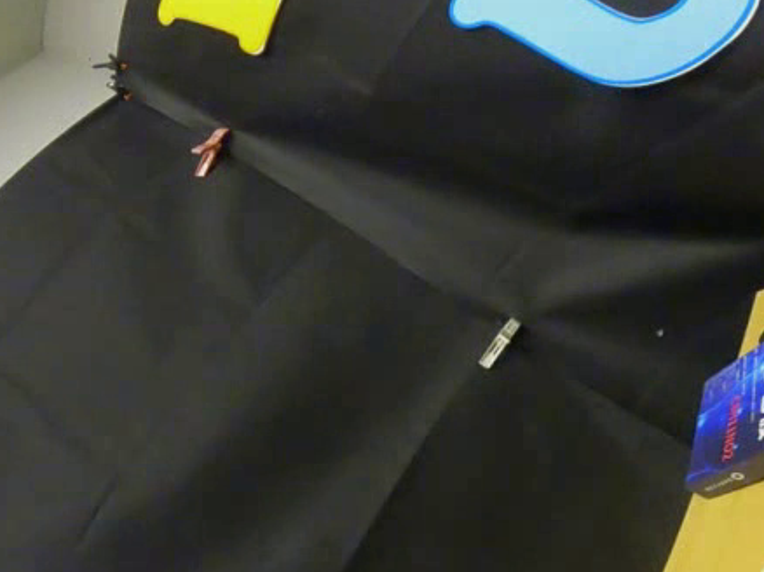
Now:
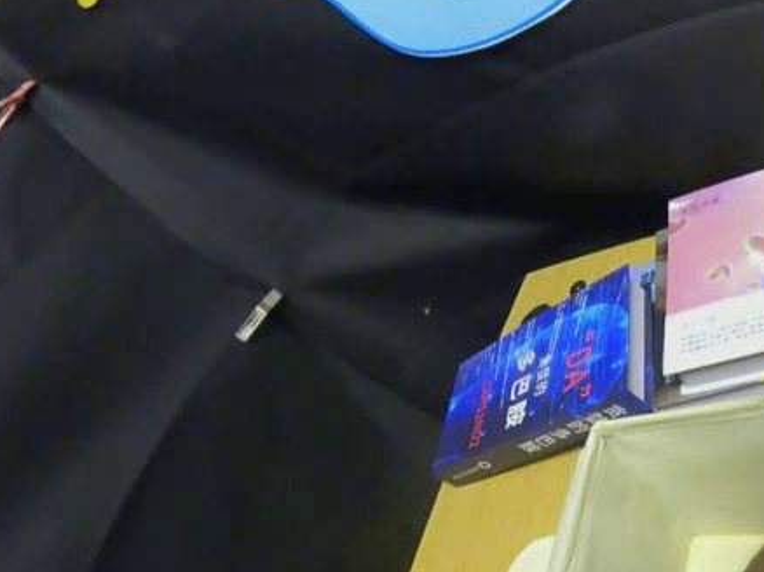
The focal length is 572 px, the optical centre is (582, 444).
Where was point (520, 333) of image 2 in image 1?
[763, 349]
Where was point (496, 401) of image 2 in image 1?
[746, 415]
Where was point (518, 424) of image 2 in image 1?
out of view
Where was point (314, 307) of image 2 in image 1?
[552, 334]
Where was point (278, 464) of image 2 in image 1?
[524, 483]
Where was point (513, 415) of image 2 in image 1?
out of view
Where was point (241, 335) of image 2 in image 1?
[484, 362]
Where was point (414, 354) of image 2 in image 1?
[651, 376]
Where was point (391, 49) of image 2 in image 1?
[593, 82]
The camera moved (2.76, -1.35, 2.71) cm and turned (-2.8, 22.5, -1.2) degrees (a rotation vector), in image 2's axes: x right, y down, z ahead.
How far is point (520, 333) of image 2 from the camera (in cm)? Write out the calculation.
Same point in image 1: (763, 349)
Lens distortion: too large to triangulate
Depth by eye ~ 63.4 cm
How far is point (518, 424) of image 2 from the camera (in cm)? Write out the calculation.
Same point in image 1: out of view, so can't triangulate
Depth by eye ~ 55.8 cm
